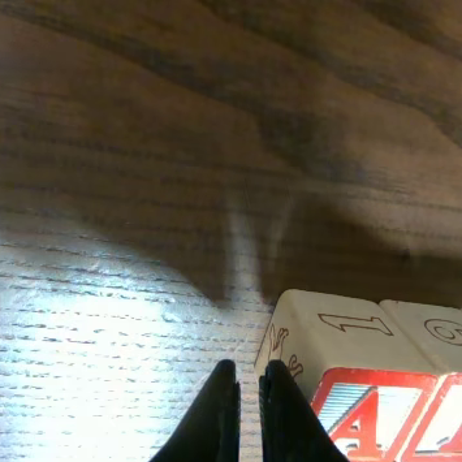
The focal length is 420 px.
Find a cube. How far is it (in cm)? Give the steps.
Pixel: (363, 372)
Opposite edges: (279, 302), (412, 428)
Span in pixels = √((412 − 279)² + (428 − 302)²) = 183 px
Actual span ≈ 4.2 cm
Distance = focal length × actual span ÷ span in pixels = 420 × 4.2 ÷ 183 = 9.6 cm
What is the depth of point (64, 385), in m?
0.11
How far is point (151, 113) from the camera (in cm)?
8.5
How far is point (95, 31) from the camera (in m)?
0.08
